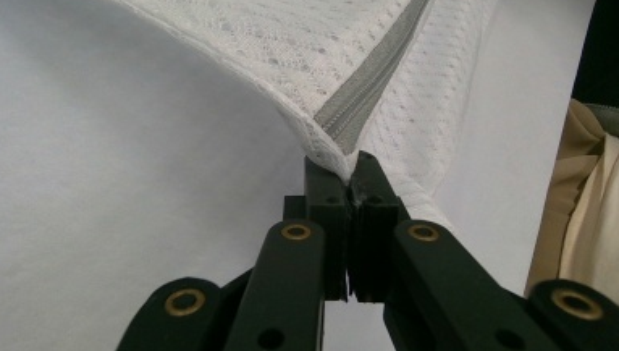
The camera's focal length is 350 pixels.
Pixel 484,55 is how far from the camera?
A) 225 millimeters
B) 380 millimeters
A)
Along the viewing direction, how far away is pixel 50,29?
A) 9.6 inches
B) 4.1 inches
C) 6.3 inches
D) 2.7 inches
B)
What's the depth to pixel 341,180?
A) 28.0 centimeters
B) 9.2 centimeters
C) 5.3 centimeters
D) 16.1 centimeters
B)
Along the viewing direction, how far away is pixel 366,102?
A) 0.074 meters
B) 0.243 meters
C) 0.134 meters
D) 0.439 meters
C)
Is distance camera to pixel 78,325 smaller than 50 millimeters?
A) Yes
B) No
B)
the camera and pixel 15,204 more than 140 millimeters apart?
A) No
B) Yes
A)
